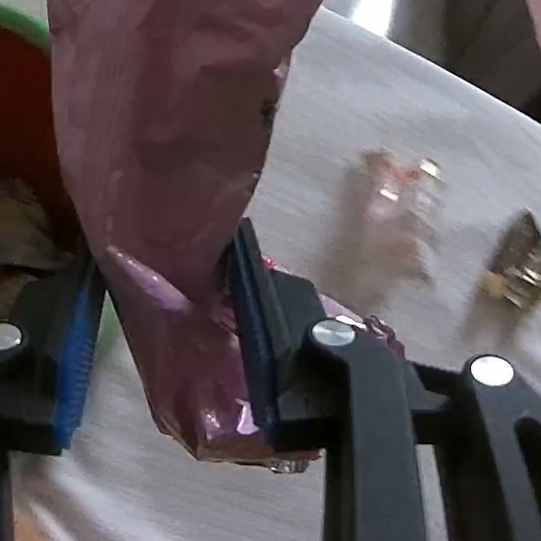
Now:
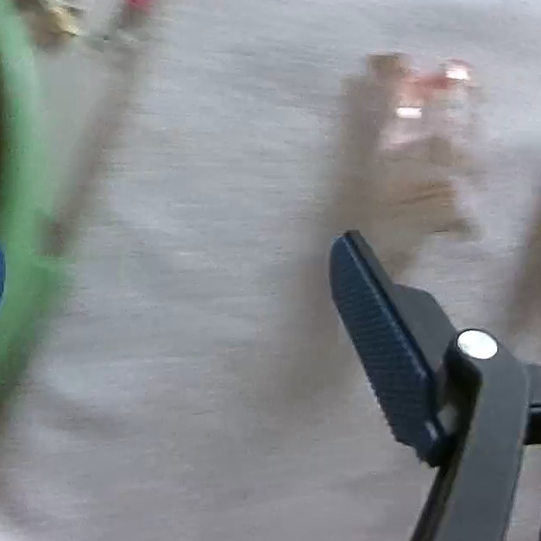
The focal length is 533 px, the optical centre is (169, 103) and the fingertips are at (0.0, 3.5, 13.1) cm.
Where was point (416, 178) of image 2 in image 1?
[391, 241]
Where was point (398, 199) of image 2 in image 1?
[377, 256]
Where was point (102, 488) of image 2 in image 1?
[155, 447]
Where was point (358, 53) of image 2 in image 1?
[355, 149]
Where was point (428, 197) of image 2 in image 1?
[400, 256]
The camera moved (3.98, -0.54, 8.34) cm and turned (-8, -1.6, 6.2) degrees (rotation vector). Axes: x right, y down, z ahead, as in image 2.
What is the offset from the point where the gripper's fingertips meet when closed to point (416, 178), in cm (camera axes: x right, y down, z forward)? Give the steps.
Match in image 1: (391, 241)
Lens distortion: too large to triangulate
Estimated depth: about 19.5 cm
Right of the camera: about 9.8 cm
Down from the camera: about 3.0 cm
From the fingertips = (right, down, depth) - fingertips = (9.8, 3.0, 19.5) - (0.0, 3.5, 13.1) = (9.8, -0.5, 6.4) cm
Would the fingertips close on that exact spot? no
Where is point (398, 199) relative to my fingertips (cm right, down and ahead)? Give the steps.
Match in image 1: (377, 256)
Lens distortion: too large to triangulate
Estimated depth: about 19.6 cm
Right of the camera: about 9.1 cm
Down from the camera: about 3.8 cm
From the fingertips = (right, down, depth) - fingertips = (9.1, 3.8, 19.6) - (0.0, 3.5, 13.1) = (9.1, 0.3, 6.5) cm
Would the fingertips close on that exact spot? no
